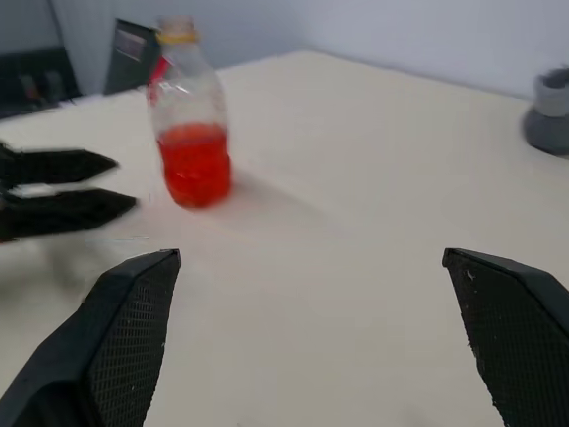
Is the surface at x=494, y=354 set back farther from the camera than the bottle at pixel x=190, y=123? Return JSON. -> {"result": false}
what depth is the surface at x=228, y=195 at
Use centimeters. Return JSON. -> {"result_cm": 38.8}
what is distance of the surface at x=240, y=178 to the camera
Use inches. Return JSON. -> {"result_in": 16.4}
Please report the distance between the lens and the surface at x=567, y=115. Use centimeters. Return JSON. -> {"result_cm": 40.4}
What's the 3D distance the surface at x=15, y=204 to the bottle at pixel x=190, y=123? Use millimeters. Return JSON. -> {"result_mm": 139}
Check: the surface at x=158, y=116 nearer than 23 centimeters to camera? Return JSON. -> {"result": false}
